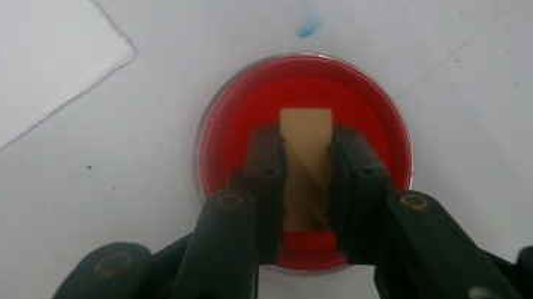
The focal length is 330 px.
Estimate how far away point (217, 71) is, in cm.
12.8
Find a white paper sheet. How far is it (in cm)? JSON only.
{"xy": [42, 44], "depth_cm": 12.1}
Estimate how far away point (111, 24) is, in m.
0.125
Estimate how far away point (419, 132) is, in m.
0.136
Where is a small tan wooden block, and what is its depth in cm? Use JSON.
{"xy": [304, 123], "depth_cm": 9.3}
